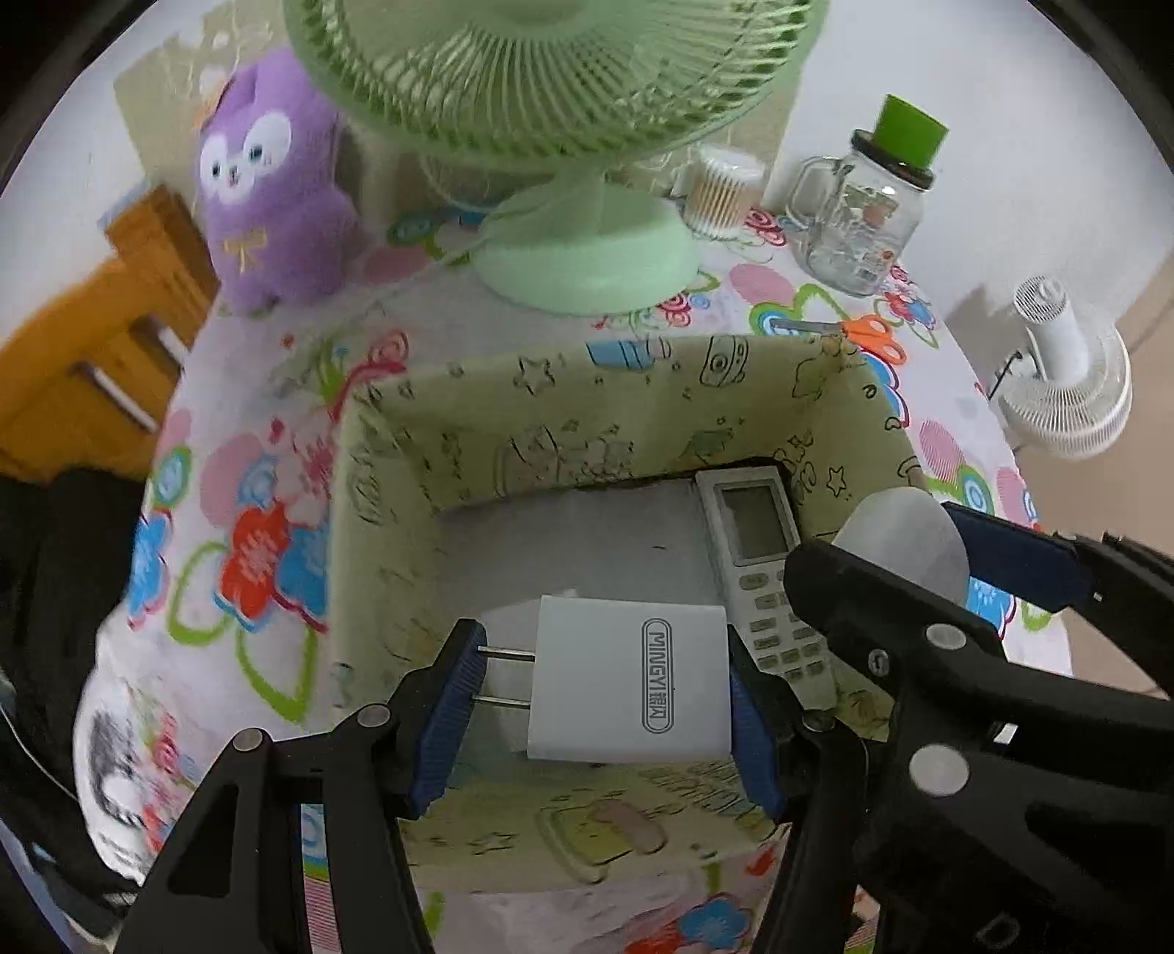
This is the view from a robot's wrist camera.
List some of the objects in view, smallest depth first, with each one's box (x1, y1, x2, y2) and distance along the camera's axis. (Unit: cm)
white remote control: [696, 467, 836, 710]; 19.8 cm
glass mason jar mug: [785, 130, 933, 296]; 23.2 cm
cotton swab container: [682, 144, 765, 239]; 27.3 cm
orange handled scissors: [841, 314, 907, 365]; 29.9 cm

